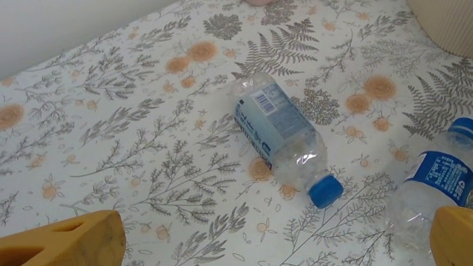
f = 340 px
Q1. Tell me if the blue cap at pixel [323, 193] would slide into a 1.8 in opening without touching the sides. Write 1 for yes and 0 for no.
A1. 1

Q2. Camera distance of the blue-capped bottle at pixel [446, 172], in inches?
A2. Its depth is about 12.1 in.

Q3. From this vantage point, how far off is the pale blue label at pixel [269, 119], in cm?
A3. It's roughly 35.0 cm from the lens.

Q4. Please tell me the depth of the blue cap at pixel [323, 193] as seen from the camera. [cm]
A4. Around 32.1 cm.

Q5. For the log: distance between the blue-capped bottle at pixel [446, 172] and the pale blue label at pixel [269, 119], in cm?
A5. It's about 17.5 cm.

